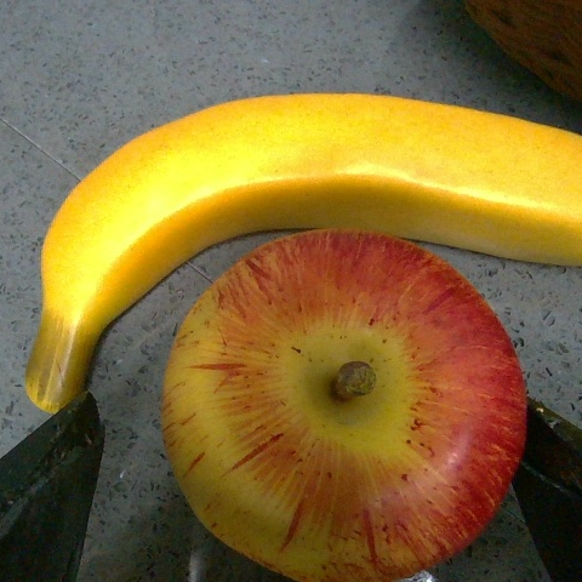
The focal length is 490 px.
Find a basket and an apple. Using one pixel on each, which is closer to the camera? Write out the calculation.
Basket: at (576, 43), depth ≈ 14.5 cm
Apple: at (343, 397), depth ≈ 8.1 cm
Depths: 8.1 < 14.5
Closer: apple
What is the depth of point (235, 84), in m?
0.20
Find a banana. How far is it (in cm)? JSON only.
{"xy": [446, 175], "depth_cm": 13.0}
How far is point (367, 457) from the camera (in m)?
0.08
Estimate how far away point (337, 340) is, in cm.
8.5
